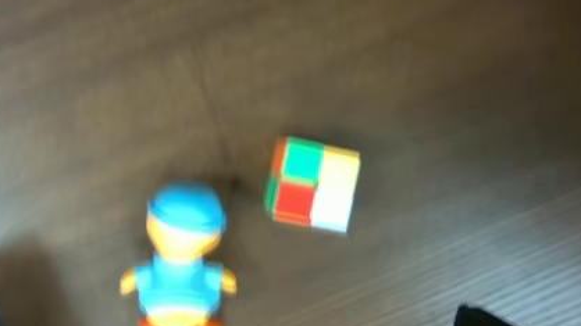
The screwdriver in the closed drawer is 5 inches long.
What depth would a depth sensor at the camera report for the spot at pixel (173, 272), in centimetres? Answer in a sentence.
The estimated depth of the spot at pixel (173, 272) from the camera is 29.5 cm.
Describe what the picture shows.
A blurry view of a toy figure with a blue cap and a multicoloured cube on a dark brown wooden surface.
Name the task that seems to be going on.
Possibly picking up a small toy
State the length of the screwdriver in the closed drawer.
5 inches
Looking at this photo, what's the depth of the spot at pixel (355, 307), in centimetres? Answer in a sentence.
The spot at pixel (355, 307) is at a depth of 35.7 cm.
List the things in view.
Toy figure, multicoloured cube, dark wooden surface
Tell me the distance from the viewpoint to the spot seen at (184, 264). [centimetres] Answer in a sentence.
The depth of the spot seen at (184, 264) is 29.7 cm.
